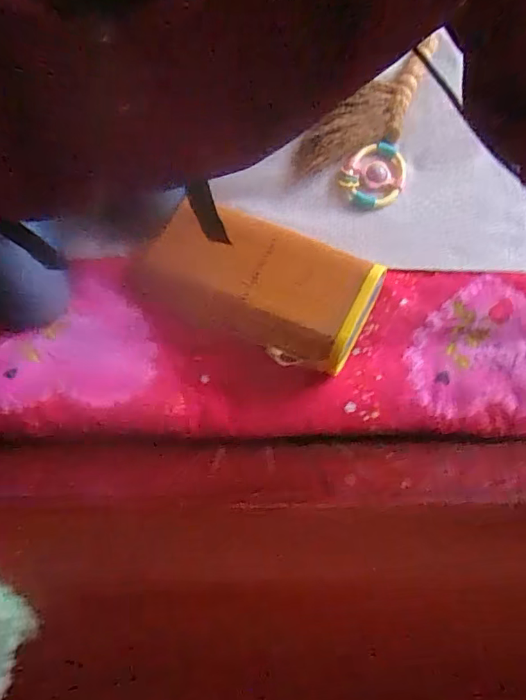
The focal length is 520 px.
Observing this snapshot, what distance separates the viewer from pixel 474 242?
0.82 meters

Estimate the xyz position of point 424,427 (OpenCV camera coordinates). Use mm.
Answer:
(223, 108, 713)

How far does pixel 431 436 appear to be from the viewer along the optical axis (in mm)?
709

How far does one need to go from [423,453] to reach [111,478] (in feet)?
1.39

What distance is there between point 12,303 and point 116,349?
0.16 meters

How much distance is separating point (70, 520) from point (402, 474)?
0.44m

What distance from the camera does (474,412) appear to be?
0.72 metres

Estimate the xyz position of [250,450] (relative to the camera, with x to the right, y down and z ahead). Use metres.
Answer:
(-0.017, 0.141, 0.724)

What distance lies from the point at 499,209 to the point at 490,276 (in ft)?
0.37

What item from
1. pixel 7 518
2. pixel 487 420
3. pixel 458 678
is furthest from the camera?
pixel 487 420

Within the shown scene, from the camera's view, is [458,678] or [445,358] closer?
[458,678]

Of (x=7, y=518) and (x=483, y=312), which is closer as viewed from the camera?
(x=7, y=518)

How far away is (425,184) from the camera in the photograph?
2.773 feet

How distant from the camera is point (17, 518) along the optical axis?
0.66 meters

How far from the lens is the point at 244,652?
63.1 cm

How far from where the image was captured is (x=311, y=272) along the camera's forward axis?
734mm

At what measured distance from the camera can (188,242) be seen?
780mm

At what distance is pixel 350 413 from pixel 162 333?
29.5cm

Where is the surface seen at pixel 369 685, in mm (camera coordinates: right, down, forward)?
(124, 391, 601)

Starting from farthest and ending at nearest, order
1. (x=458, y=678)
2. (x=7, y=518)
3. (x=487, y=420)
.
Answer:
(x=487, y=420) > (x=7, y=518) > (x=458, y=678)

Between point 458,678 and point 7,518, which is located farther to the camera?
point 7,518

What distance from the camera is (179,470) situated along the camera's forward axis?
2.354 feet

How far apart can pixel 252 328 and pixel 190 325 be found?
93 millimetres
